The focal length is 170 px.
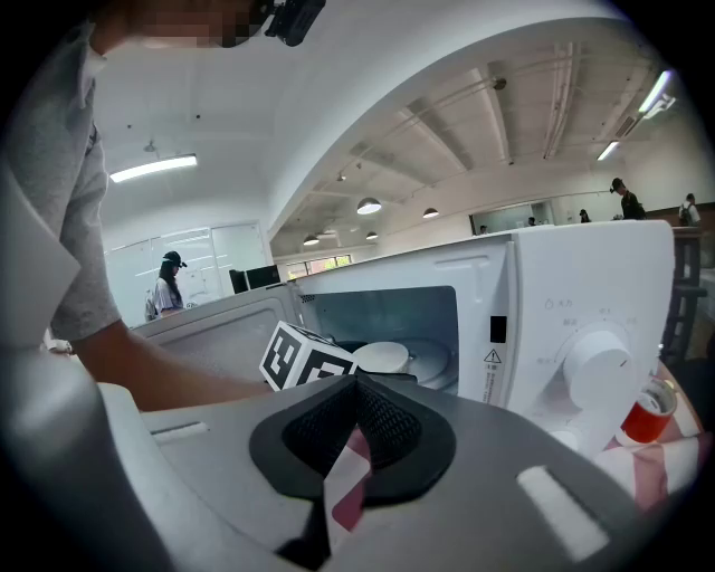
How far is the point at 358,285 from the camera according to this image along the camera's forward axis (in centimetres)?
19.5

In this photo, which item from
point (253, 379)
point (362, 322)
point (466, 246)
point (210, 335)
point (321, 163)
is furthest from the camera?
point (321, 163)

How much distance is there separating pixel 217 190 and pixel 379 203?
3.192m

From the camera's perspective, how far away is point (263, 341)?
286mm

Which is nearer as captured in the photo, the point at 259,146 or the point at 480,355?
the point at 480,355

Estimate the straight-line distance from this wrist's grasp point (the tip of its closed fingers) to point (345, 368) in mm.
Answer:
62

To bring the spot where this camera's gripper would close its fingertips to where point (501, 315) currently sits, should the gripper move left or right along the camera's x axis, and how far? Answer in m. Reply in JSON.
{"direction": "right", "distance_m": 0.107}

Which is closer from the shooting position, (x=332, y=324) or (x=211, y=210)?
(x=332, y=324)

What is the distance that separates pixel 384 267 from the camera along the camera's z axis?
0.528 feet

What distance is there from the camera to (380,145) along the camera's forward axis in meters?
3.141

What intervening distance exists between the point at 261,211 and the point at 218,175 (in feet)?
3.791

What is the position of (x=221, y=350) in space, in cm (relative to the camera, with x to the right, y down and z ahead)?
(-23.8, 10.7, 23.9)

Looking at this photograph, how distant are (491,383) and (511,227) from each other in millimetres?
6243

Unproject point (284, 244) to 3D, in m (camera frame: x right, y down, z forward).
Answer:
(-2.340, -1.425, 5.028)

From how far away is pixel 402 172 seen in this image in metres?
4.130

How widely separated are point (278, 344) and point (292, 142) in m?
2.652

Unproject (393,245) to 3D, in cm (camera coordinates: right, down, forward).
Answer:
(136.2, -166.5, 624.7)

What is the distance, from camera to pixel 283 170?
208.9 cm

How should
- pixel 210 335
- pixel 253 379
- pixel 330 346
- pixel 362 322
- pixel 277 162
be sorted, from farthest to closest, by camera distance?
pixel 277 162 > pixel 362 322 > pixel 253 379 > pixel 210 335 > pixel 330 346

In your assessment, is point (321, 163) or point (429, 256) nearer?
point (429, 256)

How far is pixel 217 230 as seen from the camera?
2.507m

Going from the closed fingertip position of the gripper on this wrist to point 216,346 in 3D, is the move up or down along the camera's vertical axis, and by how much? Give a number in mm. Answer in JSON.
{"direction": "down", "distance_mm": 47}

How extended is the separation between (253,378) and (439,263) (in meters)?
0.359

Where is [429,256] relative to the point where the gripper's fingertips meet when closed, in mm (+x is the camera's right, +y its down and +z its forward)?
(64, -79, 20)

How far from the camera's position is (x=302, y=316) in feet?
1.070

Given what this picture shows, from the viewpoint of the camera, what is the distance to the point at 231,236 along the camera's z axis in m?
2.684

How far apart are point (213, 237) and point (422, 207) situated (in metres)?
6.082
